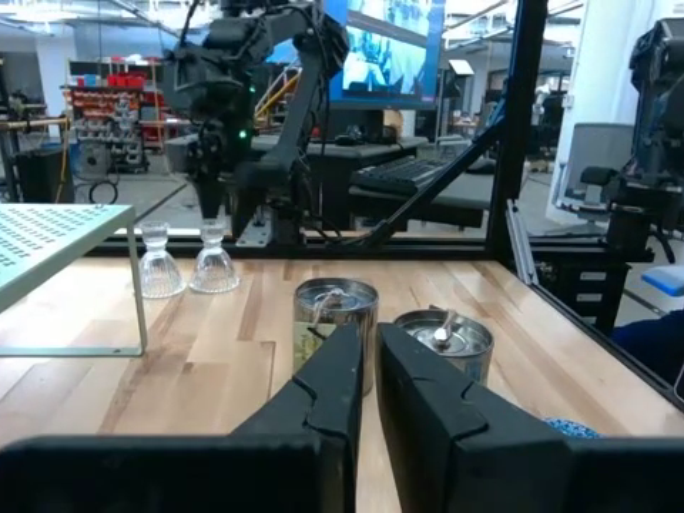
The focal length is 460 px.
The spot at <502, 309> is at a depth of 56.6 centimetres.
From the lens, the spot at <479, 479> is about 5.1 centimetres away.
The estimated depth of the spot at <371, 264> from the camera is 69.6 centimetres.
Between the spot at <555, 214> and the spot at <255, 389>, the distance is 252.9 centimetres.
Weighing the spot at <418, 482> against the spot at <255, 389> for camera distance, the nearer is the spot at <418, 482>.
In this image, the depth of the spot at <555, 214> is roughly 256.4 centimetres.
